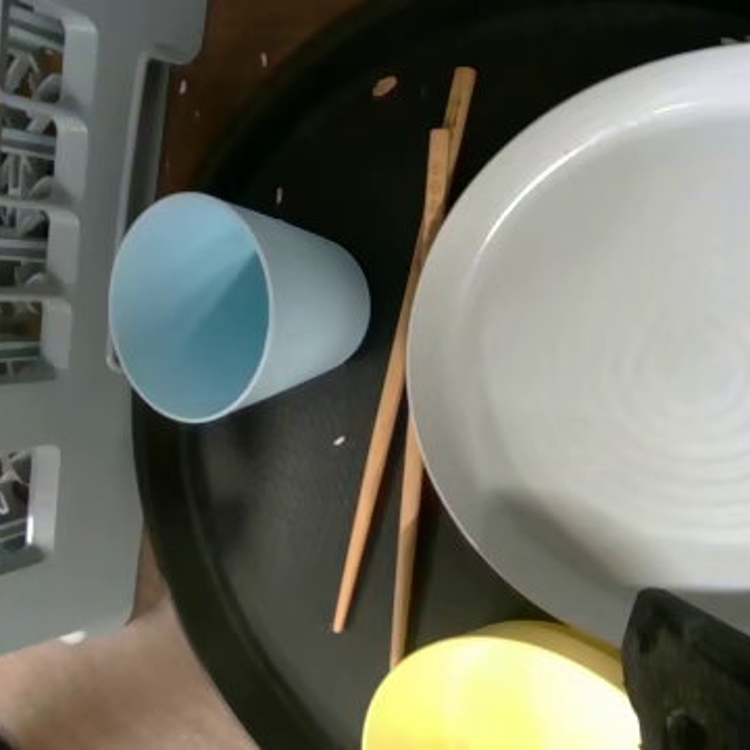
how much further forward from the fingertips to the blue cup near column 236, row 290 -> 19.1 cm.
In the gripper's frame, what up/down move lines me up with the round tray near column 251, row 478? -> 11.3 cm down.
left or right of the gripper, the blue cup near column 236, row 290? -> Left.
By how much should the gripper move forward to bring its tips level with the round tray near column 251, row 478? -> 20.8 cm.
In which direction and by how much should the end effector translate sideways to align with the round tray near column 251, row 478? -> 2.5 cm to the left.
